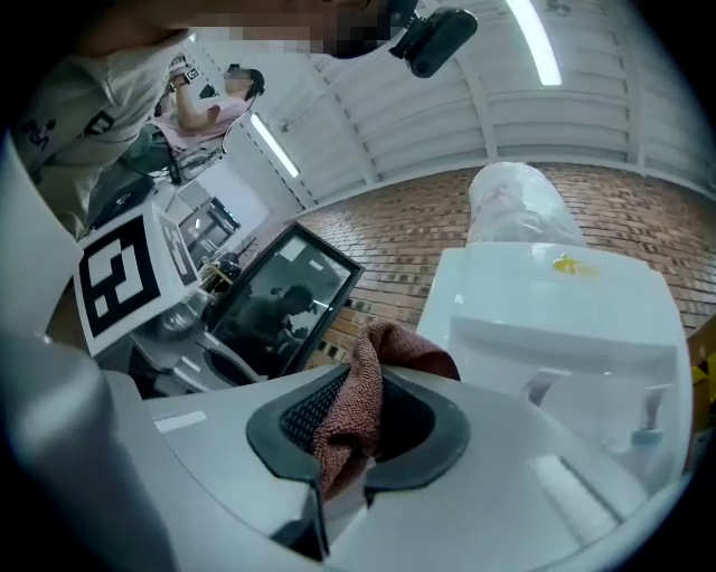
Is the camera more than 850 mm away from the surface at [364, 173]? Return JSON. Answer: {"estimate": true}
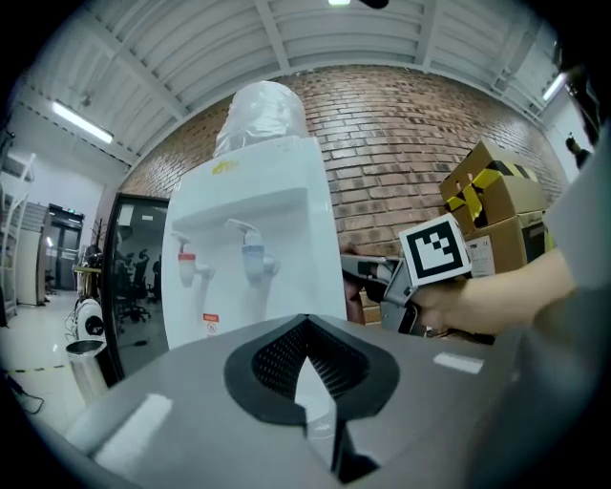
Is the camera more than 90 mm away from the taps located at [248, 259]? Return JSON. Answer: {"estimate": true}
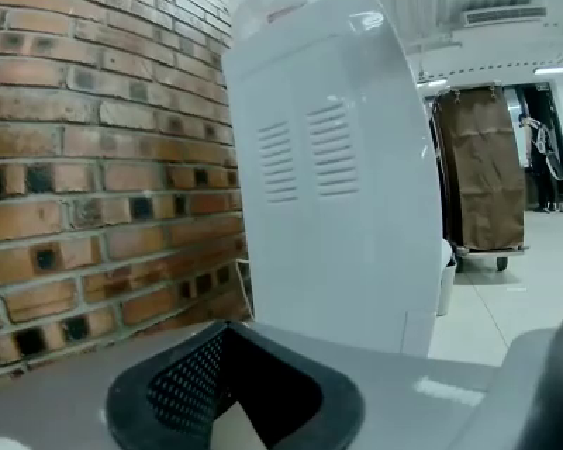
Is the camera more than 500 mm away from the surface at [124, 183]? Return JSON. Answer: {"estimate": false}
